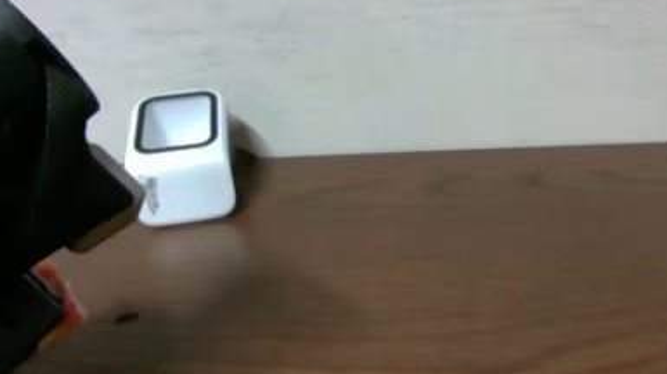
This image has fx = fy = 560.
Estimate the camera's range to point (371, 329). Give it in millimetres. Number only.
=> 356
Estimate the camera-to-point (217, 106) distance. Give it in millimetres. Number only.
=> 545
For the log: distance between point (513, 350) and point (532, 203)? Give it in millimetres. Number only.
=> 186
